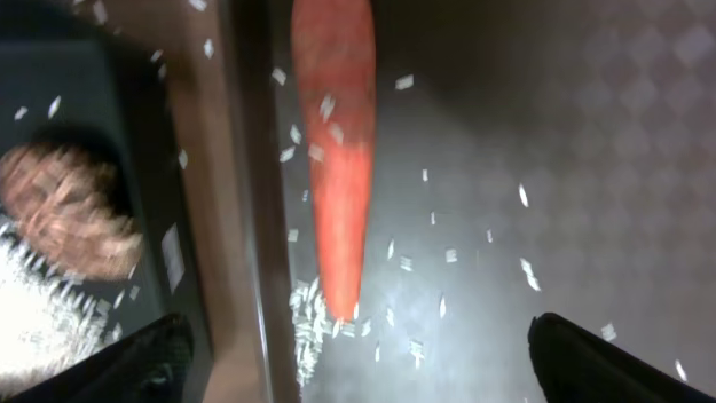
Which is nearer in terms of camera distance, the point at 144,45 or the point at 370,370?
the point at 144,45

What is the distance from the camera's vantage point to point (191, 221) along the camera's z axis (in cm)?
16.6

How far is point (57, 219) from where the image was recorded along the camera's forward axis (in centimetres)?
14.5

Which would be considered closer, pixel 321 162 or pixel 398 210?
pixel 321 162

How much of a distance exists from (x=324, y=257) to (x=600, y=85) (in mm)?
129

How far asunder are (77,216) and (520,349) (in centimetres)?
20.1

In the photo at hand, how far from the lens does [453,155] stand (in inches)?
6.03

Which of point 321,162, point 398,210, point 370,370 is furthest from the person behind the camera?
point 370,370

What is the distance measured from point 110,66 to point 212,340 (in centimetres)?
13.0

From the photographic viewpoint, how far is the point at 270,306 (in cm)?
17.6

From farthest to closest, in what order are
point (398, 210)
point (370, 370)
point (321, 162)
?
point (370, 370) > point (398, 210) > point (321, 162)

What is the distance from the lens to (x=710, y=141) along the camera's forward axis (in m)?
0.147

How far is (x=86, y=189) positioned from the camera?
0.143 m

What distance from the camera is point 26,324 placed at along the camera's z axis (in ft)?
0.596

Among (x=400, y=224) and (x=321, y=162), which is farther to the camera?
(x=400, y=224)

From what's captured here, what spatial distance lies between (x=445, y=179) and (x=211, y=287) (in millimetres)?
118

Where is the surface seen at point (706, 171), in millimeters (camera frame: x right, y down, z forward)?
(144, -13, 150)

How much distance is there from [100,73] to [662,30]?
21.9 cm

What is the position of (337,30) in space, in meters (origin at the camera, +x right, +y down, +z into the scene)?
(-0.007, -0.055, 0.120)

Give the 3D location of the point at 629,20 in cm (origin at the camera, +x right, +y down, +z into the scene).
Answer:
(10.2, -6.8, 13.6)

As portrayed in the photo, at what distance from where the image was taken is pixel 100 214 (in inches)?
5.72

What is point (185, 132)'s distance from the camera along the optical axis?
0.156 meters

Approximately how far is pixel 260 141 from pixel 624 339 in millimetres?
191
